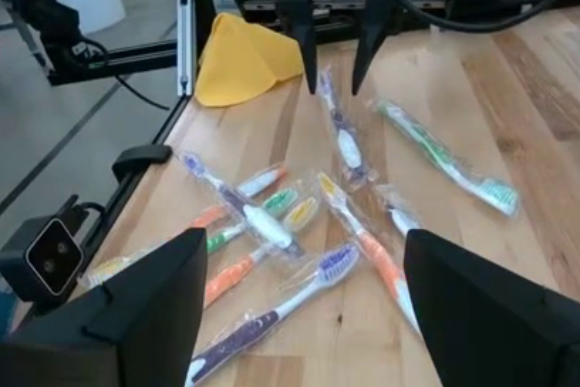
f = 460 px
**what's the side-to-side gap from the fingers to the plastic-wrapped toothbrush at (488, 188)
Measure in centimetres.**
14.4 to the right

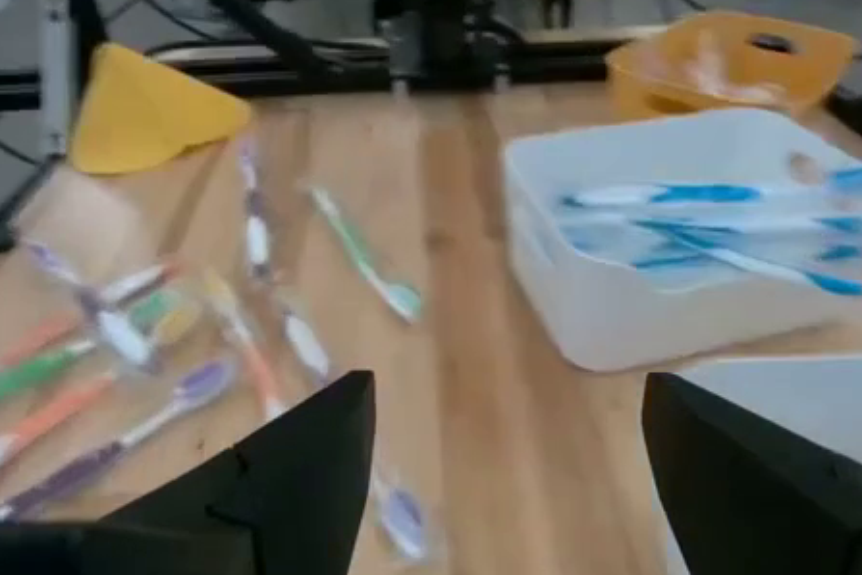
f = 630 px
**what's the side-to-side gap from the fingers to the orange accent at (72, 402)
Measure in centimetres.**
21.4 to the left

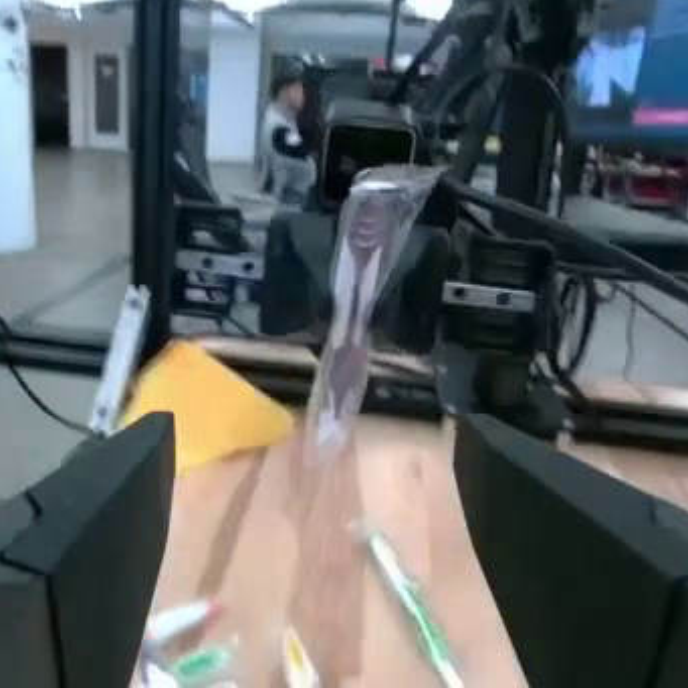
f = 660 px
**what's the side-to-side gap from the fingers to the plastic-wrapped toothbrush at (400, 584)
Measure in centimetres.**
8.2 to the right

